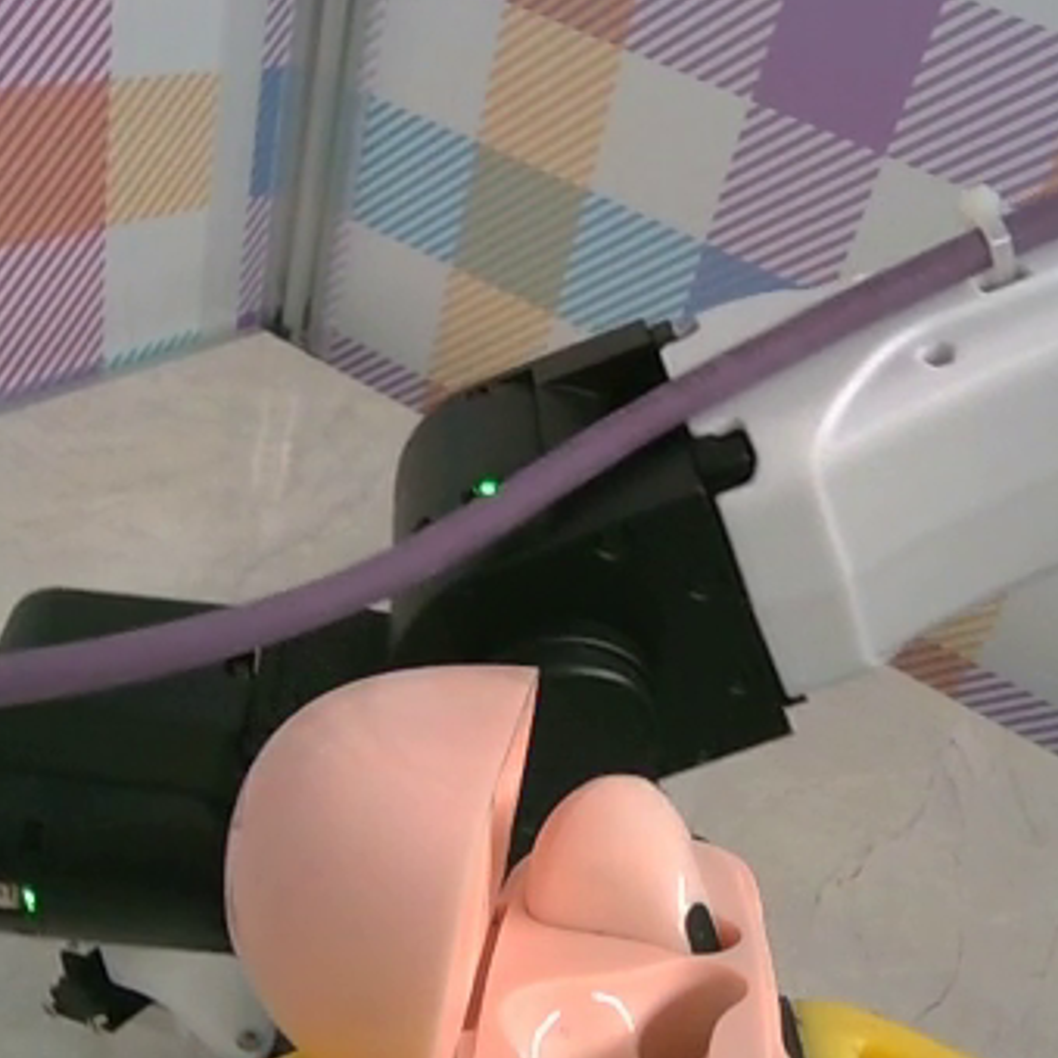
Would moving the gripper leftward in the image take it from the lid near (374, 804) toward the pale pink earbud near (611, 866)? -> no
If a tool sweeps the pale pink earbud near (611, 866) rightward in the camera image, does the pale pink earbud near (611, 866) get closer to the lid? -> no
